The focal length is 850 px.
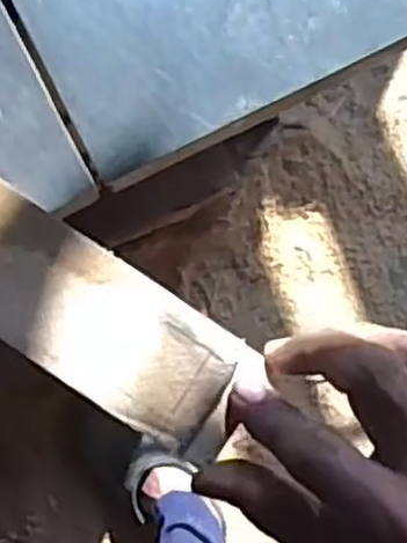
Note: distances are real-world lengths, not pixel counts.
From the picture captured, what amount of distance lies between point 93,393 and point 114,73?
143mm

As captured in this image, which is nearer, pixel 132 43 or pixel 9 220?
pixel 9 220

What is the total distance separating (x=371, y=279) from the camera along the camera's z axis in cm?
126.2

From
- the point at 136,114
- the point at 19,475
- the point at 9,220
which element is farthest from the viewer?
the point at 19,475

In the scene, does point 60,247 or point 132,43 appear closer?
point 60,247

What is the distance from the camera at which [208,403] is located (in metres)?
0.34

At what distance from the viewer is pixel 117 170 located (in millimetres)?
371

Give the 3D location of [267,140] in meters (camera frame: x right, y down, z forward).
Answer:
(0.093, -0.193, 1.239)

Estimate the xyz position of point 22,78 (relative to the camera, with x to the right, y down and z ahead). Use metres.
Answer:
(-0.081, -0.087, 0.374)

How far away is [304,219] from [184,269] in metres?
0.19

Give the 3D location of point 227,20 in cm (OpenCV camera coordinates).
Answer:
(1.1, -11.4, 37.9)

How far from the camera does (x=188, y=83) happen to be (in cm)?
37.6

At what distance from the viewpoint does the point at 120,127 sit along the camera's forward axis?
37.3 centimetres

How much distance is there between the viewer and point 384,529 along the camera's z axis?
11.56 inches

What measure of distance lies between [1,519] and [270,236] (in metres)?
0.55

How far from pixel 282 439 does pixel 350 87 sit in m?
1.05

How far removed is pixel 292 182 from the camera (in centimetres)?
126.0

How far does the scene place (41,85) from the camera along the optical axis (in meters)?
0.37

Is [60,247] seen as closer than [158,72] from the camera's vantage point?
Yes

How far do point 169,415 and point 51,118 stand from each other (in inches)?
5.51

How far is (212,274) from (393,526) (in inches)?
37.71

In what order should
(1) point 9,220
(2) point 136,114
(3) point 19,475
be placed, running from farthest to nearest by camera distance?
(3) point 19,475
(2) point 136,114
(1) point 9,220

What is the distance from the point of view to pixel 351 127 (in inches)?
50.44
